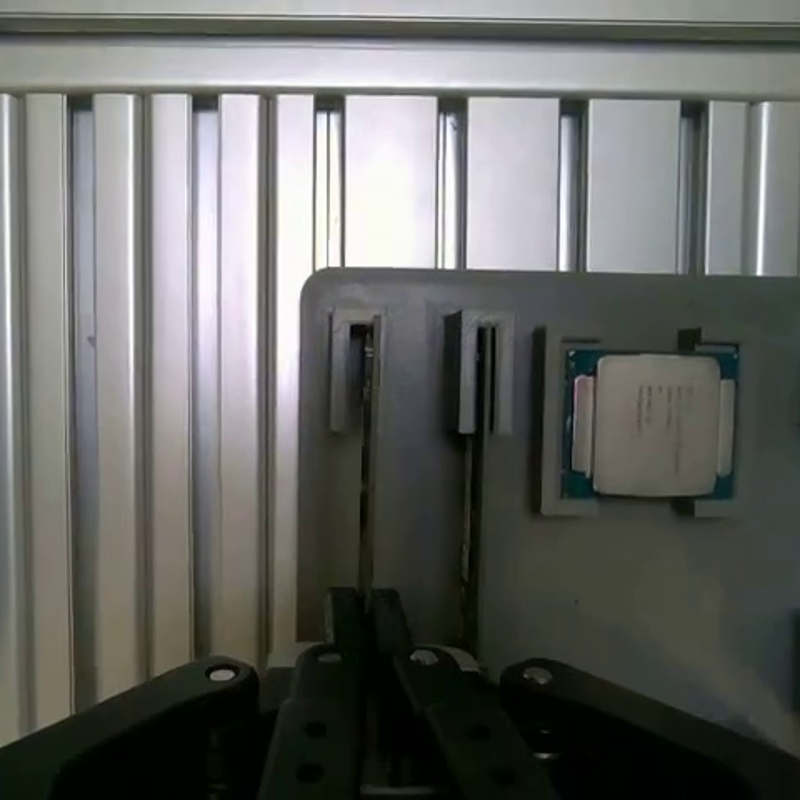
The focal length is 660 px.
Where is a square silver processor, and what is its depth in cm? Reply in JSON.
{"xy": [652, 437], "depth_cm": 19.3}
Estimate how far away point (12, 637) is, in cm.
21.5
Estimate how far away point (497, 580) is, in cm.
20.8
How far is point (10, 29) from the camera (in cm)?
21.2
